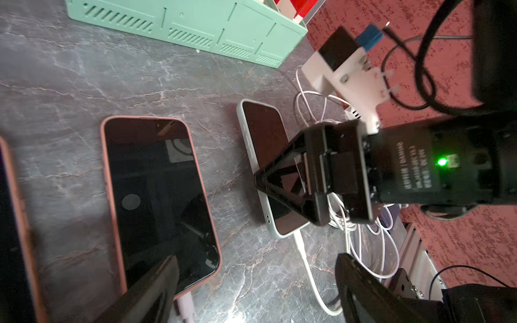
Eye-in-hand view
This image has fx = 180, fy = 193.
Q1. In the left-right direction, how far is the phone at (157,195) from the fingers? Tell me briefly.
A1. Estimate: 8.7 cm to the left.

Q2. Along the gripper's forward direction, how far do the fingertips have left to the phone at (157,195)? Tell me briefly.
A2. Something like 6.6 cm.

